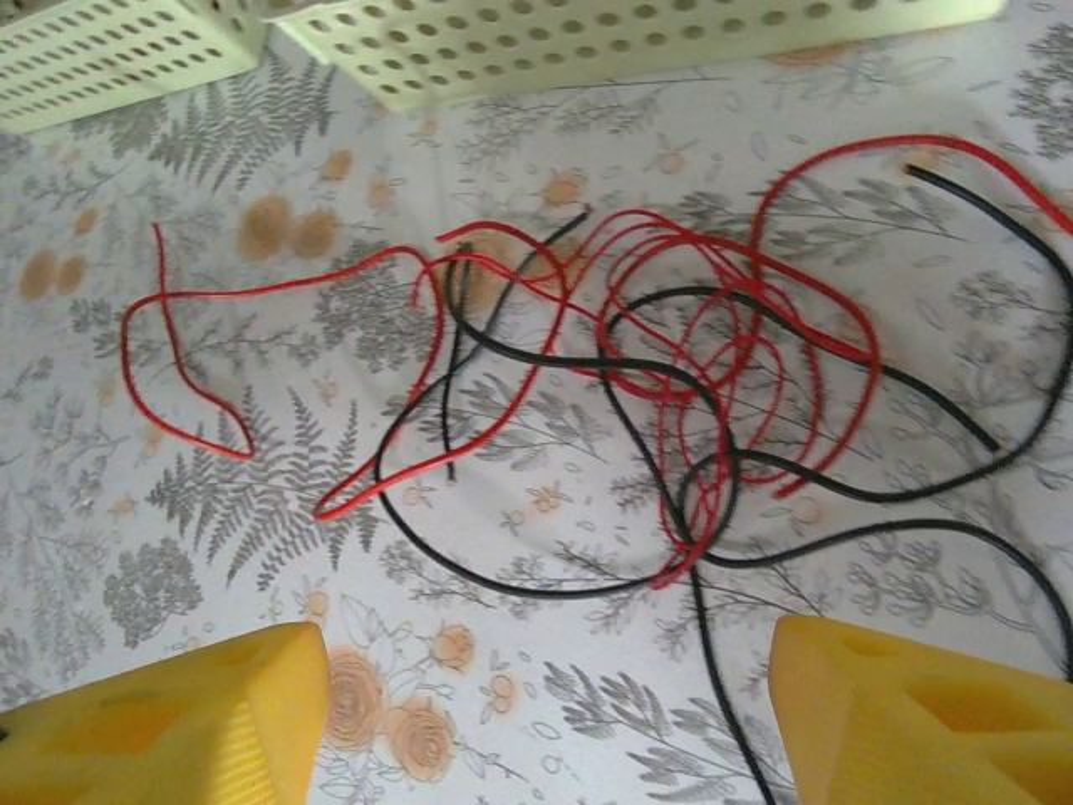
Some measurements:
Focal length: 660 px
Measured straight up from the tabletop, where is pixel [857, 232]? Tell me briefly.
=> It's 0.0 in up.
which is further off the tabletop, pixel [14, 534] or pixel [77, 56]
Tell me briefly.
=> Pixel [77, 56] is higher.
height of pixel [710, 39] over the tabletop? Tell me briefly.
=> It's 0.7 in up.
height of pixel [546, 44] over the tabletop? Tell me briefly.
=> It's 1.3 in up.
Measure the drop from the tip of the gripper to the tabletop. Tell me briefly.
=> The drop is 5.8 in.
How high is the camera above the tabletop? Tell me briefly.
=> It's 9.4 in up.
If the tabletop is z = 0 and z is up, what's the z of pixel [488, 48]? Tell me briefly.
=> It's 1.5 in up.
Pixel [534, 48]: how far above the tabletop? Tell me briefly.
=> Its height is 1.3 in.
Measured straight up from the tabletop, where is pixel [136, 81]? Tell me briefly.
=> Its height is 0.8 in.
